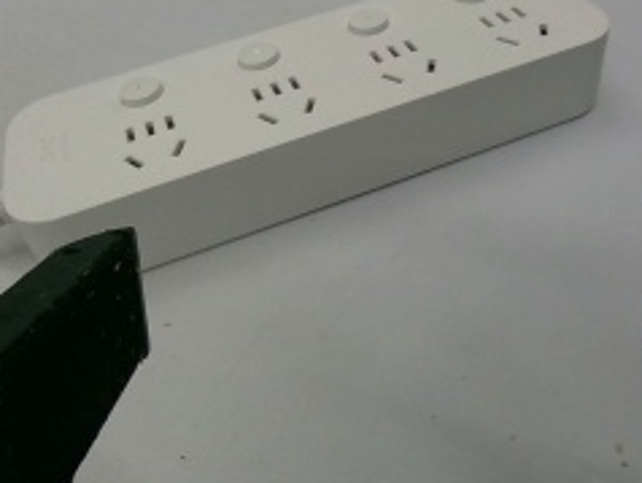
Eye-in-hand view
Input: How big is the white power strip at pixel (192,149) along its longest side?
[A] 112 mm
[B] 196 mm
Output: B
Input: What's the camera depth reading for the white power strip at pixel (192,149)?
[A] 47 mm
[B] 175 mm
[C] 91 mm
Output: B
